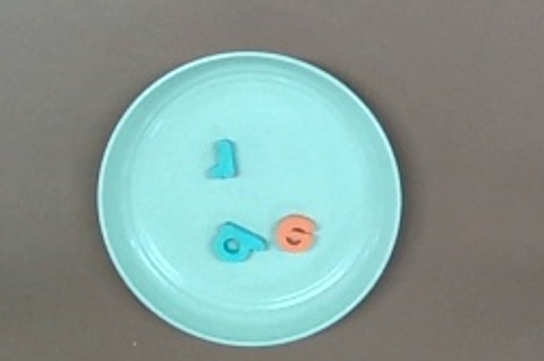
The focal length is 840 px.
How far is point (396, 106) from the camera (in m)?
0.56
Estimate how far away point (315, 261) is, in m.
0.57
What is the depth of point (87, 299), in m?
0.58
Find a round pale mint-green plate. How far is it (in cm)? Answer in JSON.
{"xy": [310, 151], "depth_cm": 56.2}
